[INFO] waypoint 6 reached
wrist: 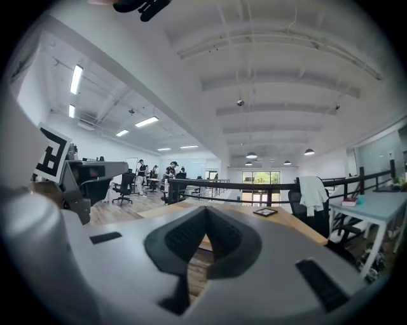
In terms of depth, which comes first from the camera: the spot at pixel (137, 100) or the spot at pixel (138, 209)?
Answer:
The spot at pixel (138, 209)
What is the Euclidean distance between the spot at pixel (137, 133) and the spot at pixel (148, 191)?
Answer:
Around 340 centimeters
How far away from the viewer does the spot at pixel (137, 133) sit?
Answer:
Around 476 centimeters
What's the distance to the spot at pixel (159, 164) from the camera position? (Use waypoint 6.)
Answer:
Around 562 centimeters
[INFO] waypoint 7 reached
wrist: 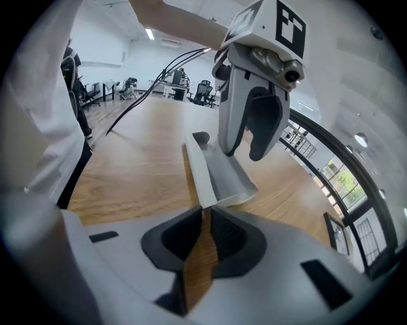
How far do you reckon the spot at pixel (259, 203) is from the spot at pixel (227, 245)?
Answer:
Around 11 centimeters
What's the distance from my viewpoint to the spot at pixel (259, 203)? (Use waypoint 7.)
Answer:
Around 14 centimeters
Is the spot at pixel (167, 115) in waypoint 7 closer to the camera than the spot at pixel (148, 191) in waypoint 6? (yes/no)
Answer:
Yes
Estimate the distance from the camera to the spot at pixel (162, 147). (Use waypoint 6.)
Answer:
Around 575 centimeters
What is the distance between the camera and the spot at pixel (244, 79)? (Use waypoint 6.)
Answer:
Around 197 centimeters
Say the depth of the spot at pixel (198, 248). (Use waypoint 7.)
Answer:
Around 8 centimeters
